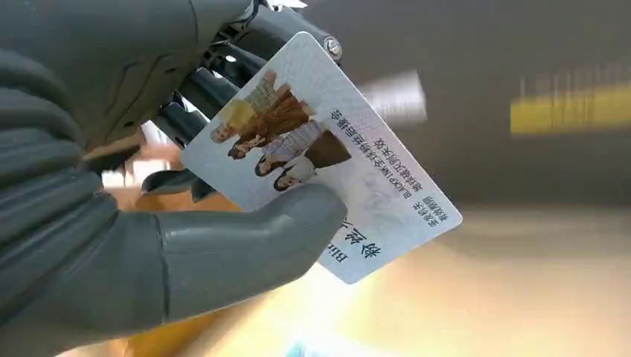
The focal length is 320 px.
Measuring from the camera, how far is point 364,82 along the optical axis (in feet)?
0.935

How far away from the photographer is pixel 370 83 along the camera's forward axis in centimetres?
28.3

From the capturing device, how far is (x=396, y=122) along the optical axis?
29.5 centimetres

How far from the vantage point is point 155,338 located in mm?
231

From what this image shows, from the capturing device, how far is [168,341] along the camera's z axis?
9.40 inches
